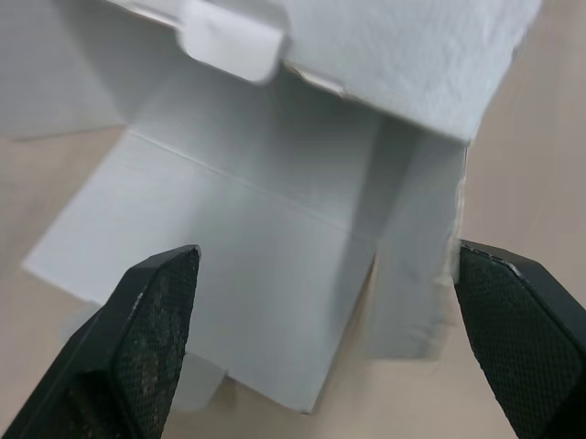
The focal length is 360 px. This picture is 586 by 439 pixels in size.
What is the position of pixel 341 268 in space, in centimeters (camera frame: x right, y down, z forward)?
(2.3, 2.2, 17.8)

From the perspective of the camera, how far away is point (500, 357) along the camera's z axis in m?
0.075

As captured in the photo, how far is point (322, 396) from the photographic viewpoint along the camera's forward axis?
0.154 metres

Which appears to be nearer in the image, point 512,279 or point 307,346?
point 512,279

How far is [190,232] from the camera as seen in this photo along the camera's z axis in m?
0.180

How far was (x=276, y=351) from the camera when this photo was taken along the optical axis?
6.30 inches

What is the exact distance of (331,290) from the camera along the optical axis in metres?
0.173

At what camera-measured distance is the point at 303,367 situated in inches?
6.24

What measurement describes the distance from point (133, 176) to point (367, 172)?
0.415 ft

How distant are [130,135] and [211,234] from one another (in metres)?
0.075

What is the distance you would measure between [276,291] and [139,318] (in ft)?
0.362

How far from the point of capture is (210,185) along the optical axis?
19.1cm

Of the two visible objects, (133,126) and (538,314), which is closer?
(538,314)

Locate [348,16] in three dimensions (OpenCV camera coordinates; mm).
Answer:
(10, -40, 69)

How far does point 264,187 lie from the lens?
0.193 meters

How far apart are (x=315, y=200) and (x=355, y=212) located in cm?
2.2

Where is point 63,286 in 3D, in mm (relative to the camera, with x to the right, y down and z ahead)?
(-107, 29, 164)

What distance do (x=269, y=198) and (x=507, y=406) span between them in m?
0.140

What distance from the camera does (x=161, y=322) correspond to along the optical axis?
0.237 feet
